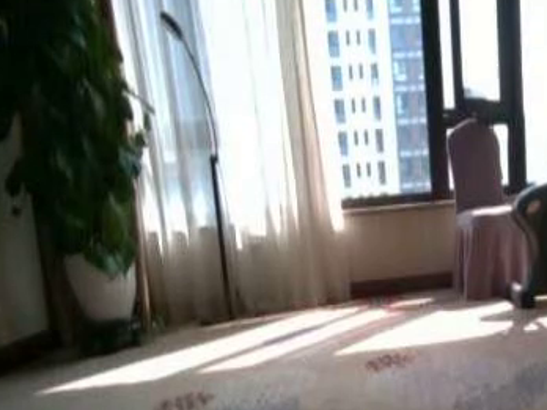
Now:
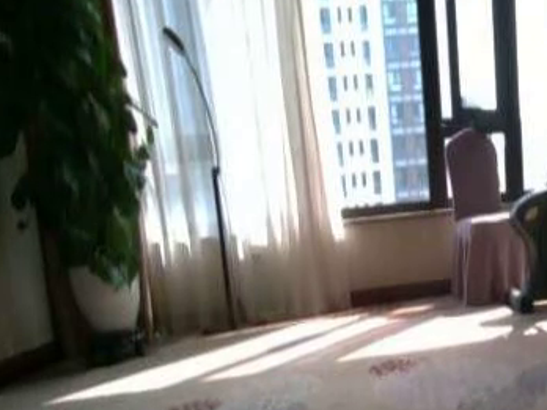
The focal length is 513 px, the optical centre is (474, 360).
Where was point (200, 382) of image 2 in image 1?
[195, 374]
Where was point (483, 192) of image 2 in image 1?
[485, 184]
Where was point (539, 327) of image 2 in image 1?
[540, 323]
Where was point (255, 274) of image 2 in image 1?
[253, 264]
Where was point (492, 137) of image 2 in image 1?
[495, 128]
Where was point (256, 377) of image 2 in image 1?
[252, 370]
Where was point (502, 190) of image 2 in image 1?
[504, 183]
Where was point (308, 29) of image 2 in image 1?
[311, 16]
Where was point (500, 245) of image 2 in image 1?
[502, 239]
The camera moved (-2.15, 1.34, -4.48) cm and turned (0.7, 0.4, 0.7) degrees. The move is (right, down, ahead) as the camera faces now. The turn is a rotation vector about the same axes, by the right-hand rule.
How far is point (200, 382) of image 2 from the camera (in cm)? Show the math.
In image 1: (195, 374)
Lens distortion: small
With the camera's turn undone = (195, 374) rotated by (-0.7, -0.4, -0.7) degrees = (190, 384)
Parallax in x = 190 - 200 = -10 px
Pixels from centre = 190 - 474 = -284 px
Depth = (focal length * move right - pixels from centre * move ahead) / parallax = (513 * (-2.15) - (-284) * (-4.48)) / (-10) = (-1102.95 - 1272.32) / (-10) = -2375.27 / (-10) = 237.5 cm
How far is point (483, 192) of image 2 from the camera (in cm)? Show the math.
In image 1: (485, 184)
Lens distortion: small, but non-square pixels can throw off triangulation
Depth by eye ~ 381.7 cm
